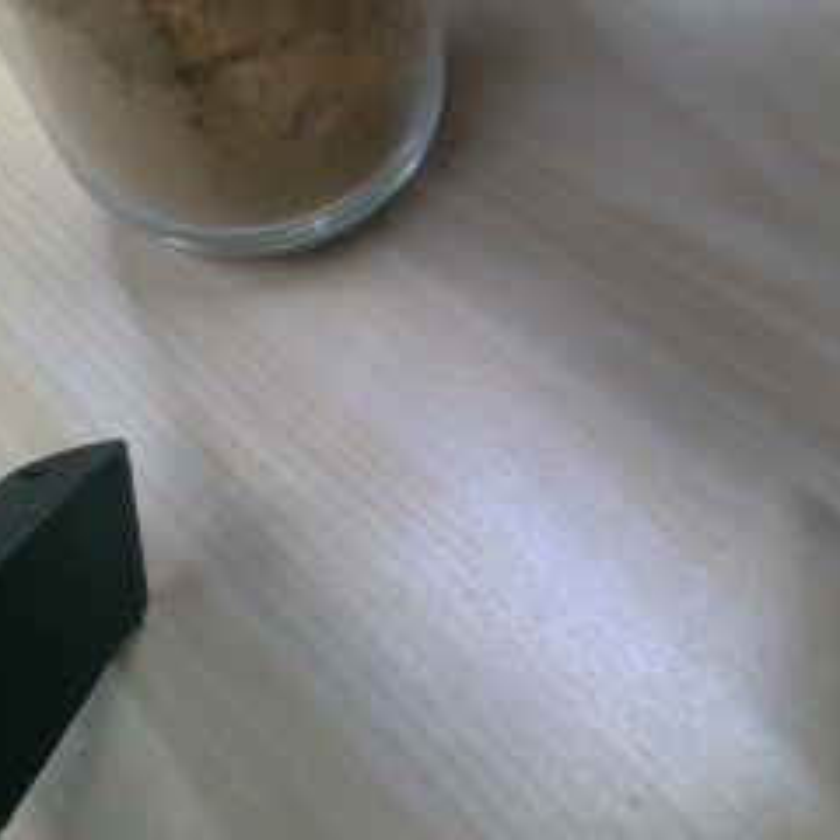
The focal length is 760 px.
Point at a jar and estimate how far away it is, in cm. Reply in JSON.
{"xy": [236, 113], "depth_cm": 12.5}
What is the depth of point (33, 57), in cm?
11.8
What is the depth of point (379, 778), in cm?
11.9
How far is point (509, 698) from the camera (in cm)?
12.4
